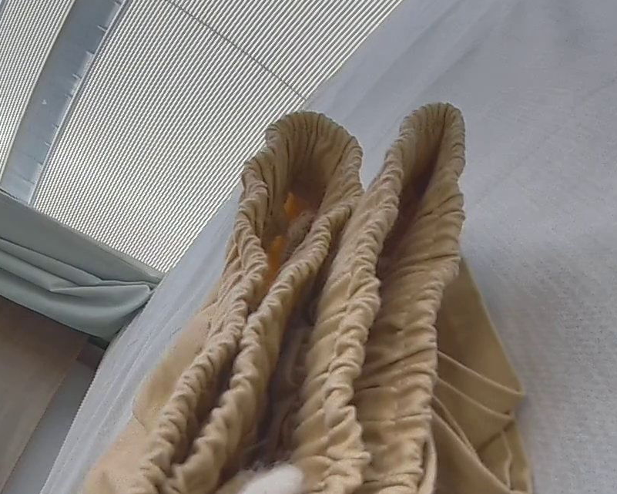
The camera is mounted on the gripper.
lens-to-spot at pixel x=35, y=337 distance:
103.0 centimetres.
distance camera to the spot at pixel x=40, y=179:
103.4 centimetres.
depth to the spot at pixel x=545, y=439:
7.0 centimetres.
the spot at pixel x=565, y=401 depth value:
7.5 centimetres.
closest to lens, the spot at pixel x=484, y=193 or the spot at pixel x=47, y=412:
The spot at pixel x=484, y=193.
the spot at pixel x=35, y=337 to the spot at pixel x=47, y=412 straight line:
27.2 centimetres.
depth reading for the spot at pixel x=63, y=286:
101.8 centimetres.
